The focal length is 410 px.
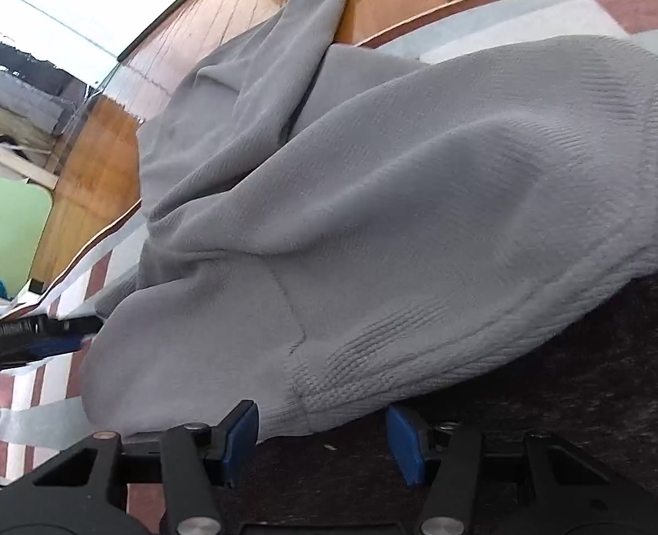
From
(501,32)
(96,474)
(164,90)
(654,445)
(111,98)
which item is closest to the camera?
(96,474)

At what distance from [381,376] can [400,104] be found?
0.356 feet

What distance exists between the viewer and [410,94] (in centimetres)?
16.0

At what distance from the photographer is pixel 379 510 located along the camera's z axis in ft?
0.472

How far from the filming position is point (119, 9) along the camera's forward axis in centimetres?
123.1

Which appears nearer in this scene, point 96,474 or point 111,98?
point 96,474

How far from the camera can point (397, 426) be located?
10.6 cm

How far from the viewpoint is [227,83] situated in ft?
1.457

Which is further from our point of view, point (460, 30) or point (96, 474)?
point (460, 30)

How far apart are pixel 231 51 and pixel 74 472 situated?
564 millimetres

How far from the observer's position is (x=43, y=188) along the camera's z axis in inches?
40.38

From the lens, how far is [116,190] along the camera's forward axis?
1.887ft

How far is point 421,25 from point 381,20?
58 millimetres

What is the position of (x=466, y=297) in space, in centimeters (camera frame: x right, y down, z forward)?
(4.2, 0.9, 12.3)

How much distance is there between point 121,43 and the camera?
4.509ft

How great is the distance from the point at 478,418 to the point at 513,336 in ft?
0.157

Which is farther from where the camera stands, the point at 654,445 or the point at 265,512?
the point at 265,512

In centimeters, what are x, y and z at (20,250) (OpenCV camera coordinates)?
(-84.4, -7.6, 91.9)

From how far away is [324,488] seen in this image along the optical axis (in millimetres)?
163

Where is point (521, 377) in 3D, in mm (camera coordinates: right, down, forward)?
(73, 40, 142)

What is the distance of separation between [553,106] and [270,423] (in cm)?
15.4

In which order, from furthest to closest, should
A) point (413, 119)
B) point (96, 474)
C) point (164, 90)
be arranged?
point (164, 90)
point (413, 119)
point (96, 474)

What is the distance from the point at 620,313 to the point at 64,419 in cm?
50.0
